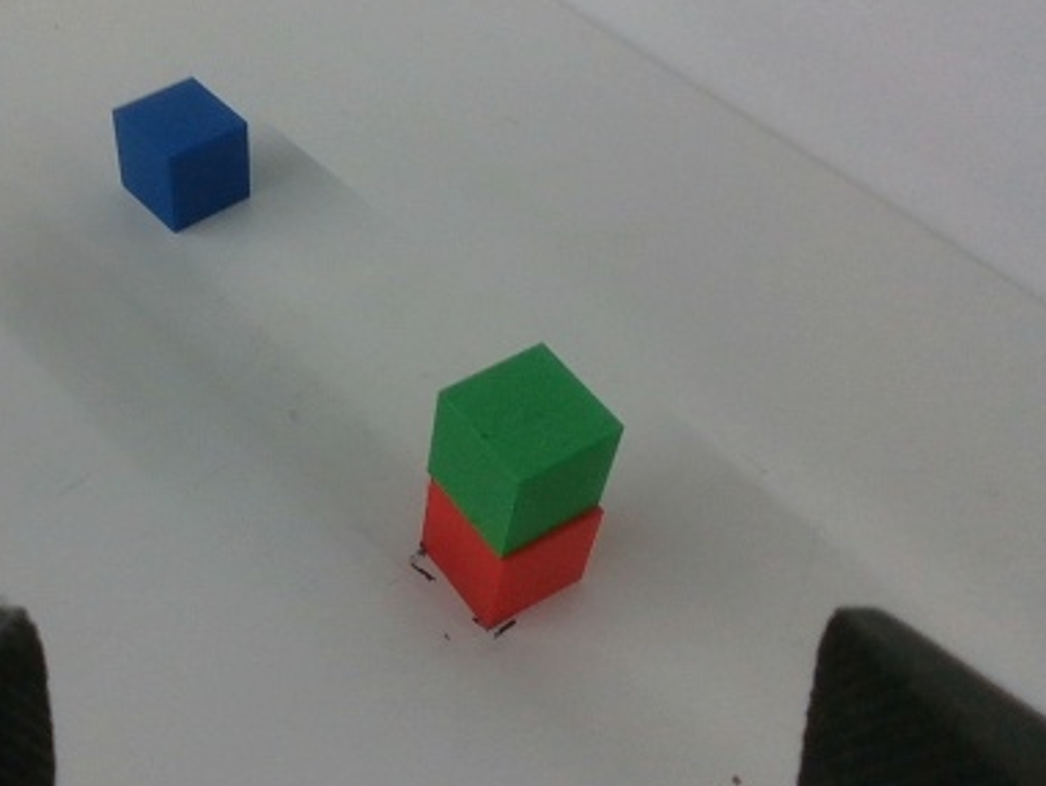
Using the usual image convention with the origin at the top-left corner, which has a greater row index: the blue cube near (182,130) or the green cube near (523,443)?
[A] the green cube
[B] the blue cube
A
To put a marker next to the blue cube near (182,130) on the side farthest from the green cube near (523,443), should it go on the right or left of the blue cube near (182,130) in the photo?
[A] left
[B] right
A
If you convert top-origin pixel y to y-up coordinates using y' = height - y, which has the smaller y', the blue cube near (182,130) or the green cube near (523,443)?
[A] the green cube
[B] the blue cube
A
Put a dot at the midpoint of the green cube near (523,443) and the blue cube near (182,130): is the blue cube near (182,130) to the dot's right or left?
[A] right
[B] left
B
